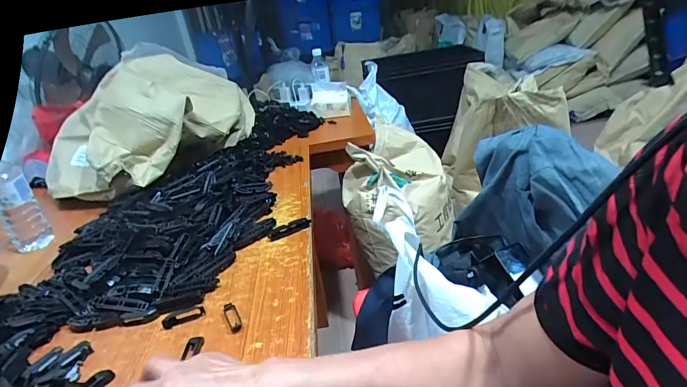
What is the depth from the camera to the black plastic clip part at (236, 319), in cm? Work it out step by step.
Opposite edges: (226, 303), (239, 331)
Actual size across the line of sight: about 4.2 cm
Size in the image = sqrt((239 - 226)^2 + (331 - 303)^2) = 31 px
Focal length: about 390 px
Distance from the camera = focal length * actual size / size in the image = 390 * 4.2 / 31 = 52.8 cm
